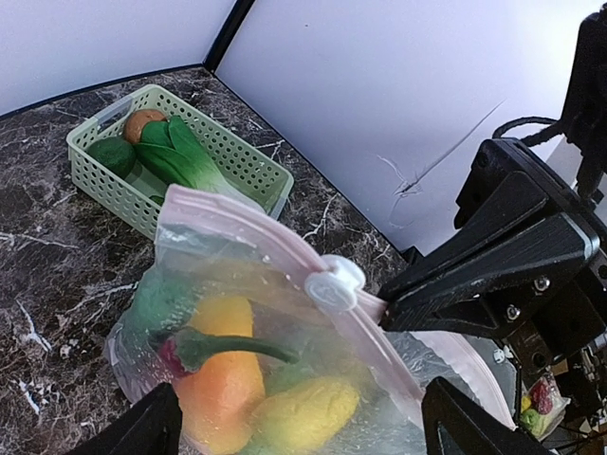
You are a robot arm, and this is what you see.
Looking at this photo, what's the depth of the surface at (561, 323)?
10.7 cm
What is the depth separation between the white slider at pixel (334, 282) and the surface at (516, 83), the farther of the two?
41.1 cm
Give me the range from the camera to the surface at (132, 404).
28.7 cm
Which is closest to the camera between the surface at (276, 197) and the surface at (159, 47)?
the surface at (276, 197)
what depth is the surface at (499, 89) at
52.4 cm
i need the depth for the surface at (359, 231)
69.5 cm
